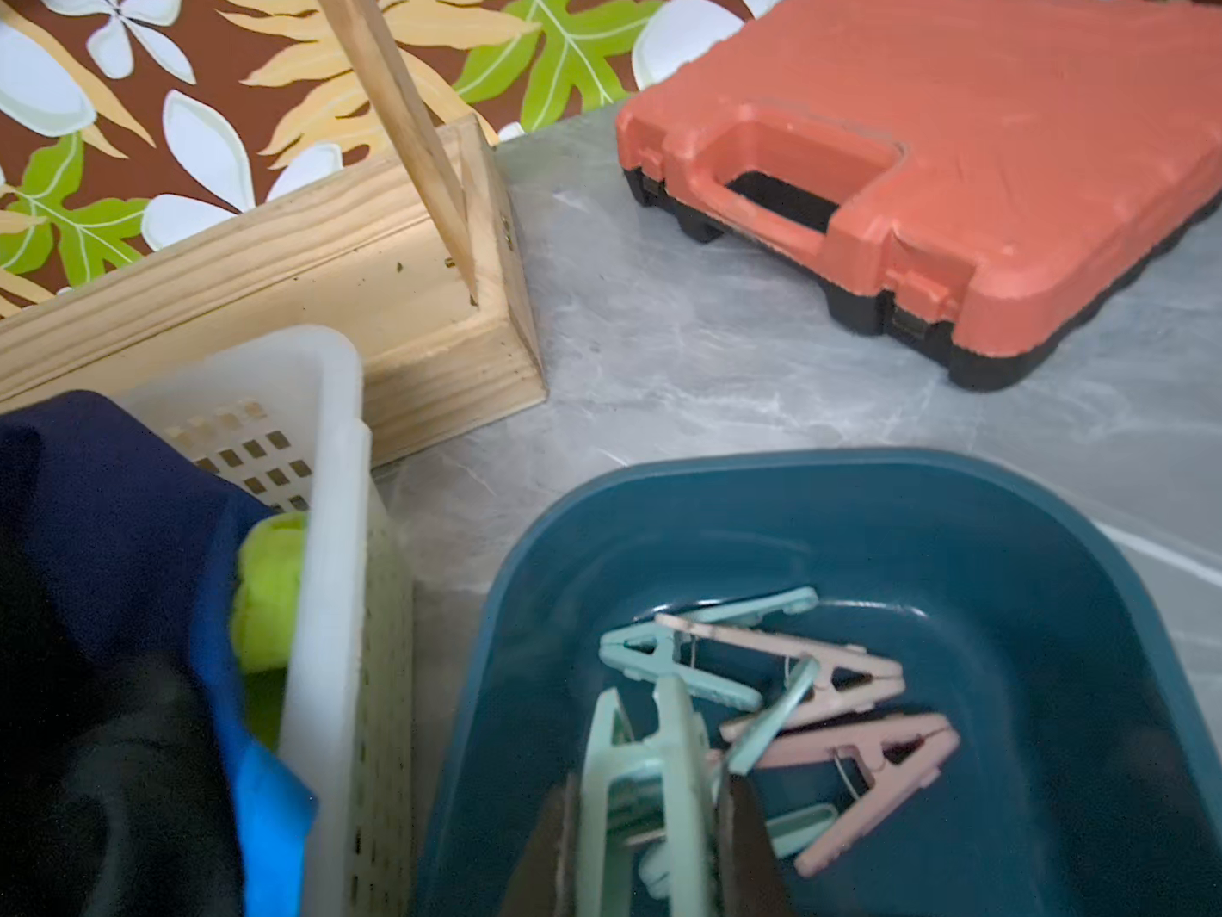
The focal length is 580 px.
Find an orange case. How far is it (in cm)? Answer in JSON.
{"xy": [1015, 131], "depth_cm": 23.8}
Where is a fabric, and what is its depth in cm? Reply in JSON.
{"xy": [126, 525], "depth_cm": 14.9}
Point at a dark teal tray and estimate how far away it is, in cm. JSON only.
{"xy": [1073, 851], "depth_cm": 14.6}
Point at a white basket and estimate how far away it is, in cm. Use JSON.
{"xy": [258, 411], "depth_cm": 22.0}
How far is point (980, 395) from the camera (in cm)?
24.2
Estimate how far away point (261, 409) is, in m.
0.219
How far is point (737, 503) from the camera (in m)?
0.186
